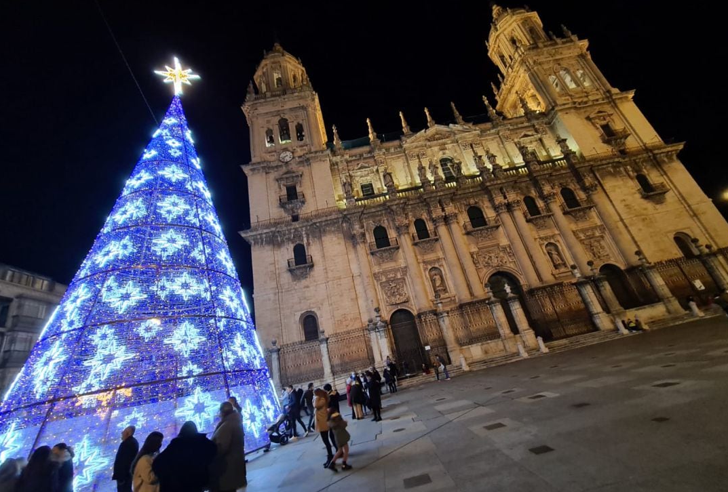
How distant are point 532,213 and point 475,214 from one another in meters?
4.01

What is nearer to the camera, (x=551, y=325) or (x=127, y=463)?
(x=127, y=463)

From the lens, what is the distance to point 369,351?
17099mm

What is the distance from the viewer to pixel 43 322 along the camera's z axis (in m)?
20.5

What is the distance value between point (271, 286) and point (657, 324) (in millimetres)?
21902

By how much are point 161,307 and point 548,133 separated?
29.4 m

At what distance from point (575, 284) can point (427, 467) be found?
18.1 meters

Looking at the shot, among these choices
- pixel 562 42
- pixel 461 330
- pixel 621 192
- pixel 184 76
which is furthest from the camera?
pixel 562 42

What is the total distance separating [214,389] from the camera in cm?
587

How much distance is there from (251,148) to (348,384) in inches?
818

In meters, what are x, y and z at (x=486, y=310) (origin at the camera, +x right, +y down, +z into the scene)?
(7.18, 3.75, 17.47)

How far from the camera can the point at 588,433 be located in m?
3.91

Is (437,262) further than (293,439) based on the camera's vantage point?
Yes

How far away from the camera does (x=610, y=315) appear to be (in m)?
16.8

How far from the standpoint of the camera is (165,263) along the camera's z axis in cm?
653

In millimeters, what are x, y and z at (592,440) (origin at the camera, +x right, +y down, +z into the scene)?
(2805, 2393, 3658)

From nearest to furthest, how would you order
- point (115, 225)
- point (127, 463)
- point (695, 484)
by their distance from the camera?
point (695, 484), point (127, 463), point (115, 225)

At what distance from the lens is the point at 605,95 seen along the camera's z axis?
25335 mm

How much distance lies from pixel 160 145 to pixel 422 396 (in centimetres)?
1123

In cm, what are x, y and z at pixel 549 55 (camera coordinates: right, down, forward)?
(1709, -1747, 2748)

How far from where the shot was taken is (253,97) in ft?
84.3

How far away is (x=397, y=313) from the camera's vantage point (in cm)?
1866

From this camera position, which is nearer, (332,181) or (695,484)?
(695,484)
